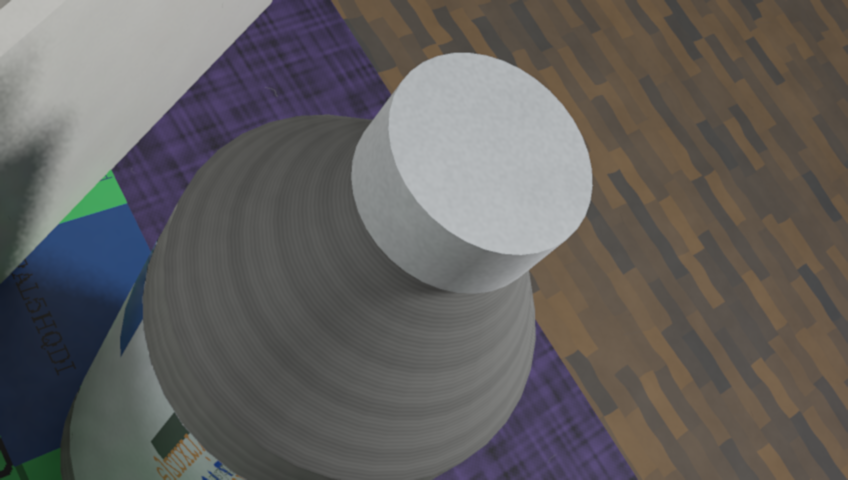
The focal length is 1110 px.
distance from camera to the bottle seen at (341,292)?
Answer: 155 millimeters
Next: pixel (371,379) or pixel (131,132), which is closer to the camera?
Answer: pixel (371,379)
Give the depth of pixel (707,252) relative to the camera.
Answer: 1246 millimeters
